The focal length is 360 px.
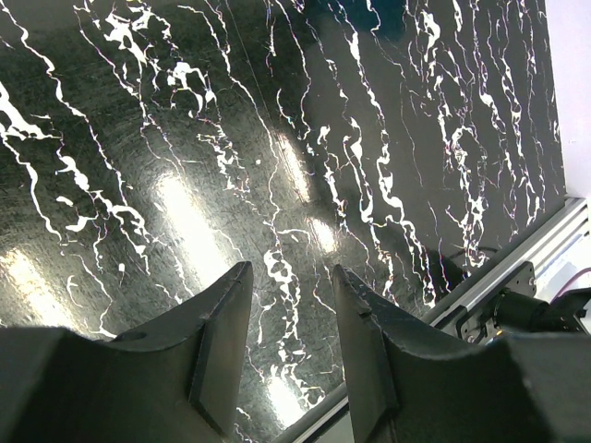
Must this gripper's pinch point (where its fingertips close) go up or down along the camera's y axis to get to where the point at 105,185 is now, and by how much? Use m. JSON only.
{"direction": "up", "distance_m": 0.051}

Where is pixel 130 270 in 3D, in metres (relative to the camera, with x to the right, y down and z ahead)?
(-0.142, 0.039, 0.306)

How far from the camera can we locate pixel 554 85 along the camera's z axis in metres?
0.591

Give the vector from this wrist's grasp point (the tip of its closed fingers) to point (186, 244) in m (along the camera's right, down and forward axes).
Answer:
(-0.099, -0.002, 0.177)

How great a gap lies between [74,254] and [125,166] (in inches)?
3.17

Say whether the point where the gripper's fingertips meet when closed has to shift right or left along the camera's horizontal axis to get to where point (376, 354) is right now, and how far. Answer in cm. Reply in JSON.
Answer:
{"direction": "right", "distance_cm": 1.7}

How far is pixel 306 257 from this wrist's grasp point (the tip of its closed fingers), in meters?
0.244

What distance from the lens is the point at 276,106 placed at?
1.157 feet

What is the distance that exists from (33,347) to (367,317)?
7.0cm

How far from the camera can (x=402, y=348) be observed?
65mm

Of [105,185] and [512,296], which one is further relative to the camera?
[512,296]

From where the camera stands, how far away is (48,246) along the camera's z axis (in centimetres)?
27.5

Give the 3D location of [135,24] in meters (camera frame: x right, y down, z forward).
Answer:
(-0.129, -0.160, 0.284)

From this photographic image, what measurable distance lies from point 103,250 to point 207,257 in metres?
0.087

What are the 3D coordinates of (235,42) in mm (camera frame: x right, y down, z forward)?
(-55, -166, 325)

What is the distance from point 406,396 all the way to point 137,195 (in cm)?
29.3

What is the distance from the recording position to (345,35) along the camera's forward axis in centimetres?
38.1

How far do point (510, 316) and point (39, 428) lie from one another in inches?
24.64

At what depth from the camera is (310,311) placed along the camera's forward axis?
40.5 centimetres

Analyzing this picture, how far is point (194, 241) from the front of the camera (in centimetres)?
33.0

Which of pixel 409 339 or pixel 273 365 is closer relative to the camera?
pixel 409 339

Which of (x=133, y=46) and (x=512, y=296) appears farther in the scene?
(x=512, y=296)

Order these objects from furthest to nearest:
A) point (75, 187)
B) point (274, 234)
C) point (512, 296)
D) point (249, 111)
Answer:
1. point (512, 296)
2. point (274, 234)
3. point (249, 111)
4. point (75, 187)

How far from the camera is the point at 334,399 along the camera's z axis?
1.446 ft

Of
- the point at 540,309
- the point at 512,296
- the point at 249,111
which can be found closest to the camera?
the point at 249,111

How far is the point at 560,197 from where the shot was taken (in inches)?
25.56

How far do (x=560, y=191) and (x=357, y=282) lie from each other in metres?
0.705
